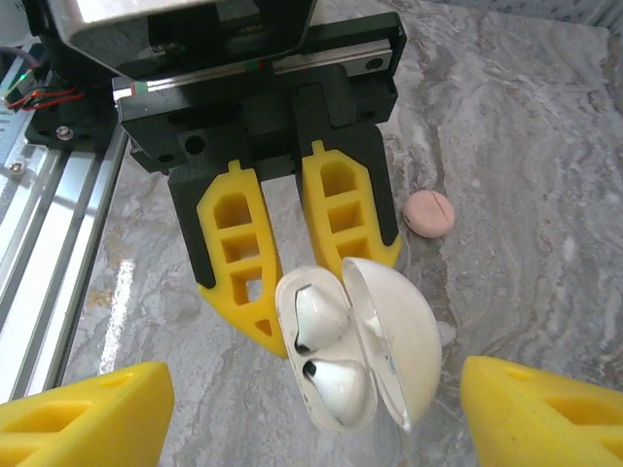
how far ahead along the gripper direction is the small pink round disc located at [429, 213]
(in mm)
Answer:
263 millimeters
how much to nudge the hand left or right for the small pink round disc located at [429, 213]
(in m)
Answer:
right: 0.110 meters
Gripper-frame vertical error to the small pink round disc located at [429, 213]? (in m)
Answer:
down: 0.063 meters
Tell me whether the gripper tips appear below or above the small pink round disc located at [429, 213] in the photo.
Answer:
below
